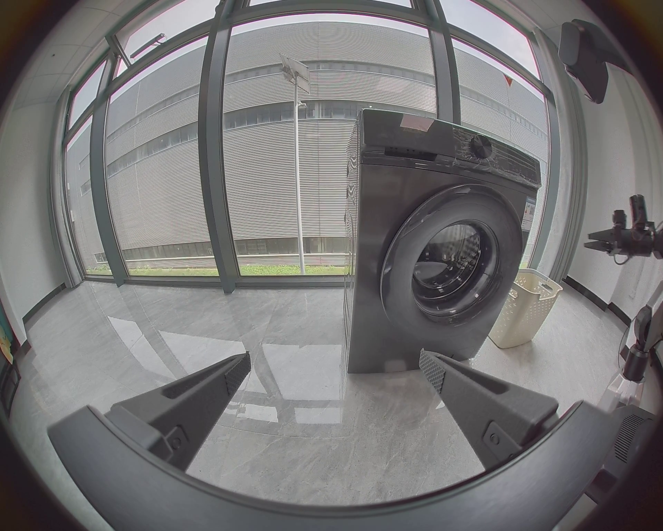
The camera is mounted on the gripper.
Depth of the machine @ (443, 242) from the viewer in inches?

around 17.7 in

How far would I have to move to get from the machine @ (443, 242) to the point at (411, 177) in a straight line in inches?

around 8.4 in

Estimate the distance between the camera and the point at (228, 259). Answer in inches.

around 45.1 in

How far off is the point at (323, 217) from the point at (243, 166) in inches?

around 24.6 in

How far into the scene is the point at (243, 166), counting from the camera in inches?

around 39.0 in

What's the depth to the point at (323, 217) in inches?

around 45.3 in

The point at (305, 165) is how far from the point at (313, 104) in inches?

around 15.1 in

